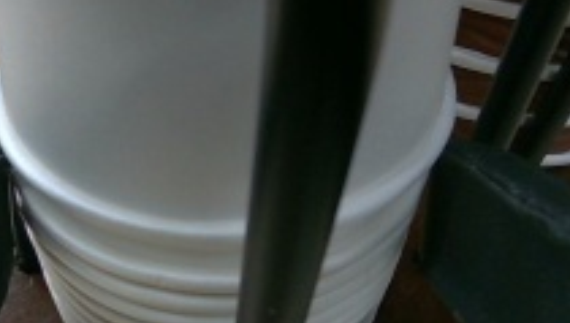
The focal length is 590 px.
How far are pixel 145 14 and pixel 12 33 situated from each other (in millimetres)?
20

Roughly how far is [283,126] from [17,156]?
0.158ft

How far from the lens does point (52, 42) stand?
5.5 centimetres

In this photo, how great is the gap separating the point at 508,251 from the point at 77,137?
0.183ft

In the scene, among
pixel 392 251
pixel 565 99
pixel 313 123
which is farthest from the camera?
pixel 565 99

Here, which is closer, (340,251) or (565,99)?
(340,251)

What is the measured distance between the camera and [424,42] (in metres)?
0.07

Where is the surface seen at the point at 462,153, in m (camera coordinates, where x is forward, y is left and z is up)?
(0.091, -0.025, 0.001)

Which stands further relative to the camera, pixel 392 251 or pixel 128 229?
pixel 392 251

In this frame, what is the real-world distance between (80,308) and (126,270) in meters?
0.02

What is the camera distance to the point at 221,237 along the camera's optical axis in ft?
0.22

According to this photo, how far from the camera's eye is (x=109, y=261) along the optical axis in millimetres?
71

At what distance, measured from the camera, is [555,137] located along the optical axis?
0.15 meters

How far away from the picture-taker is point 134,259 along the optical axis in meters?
0.07

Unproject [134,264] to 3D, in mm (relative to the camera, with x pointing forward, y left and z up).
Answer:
(70, 18, -13)

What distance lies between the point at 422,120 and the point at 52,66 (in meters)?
0.04

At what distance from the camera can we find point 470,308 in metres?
0.09

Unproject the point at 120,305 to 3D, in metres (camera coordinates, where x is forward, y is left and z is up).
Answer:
(0.077, 0.022, -0.019)

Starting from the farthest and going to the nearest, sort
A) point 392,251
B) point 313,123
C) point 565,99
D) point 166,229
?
point 565,99 > point 392,251 > point 166,229 > point 313,123

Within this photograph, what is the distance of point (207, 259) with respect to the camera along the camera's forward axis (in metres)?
0.07

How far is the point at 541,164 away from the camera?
0.16 m

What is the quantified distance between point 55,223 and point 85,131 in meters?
0.02

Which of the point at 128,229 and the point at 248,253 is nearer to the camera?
the point at 248,253
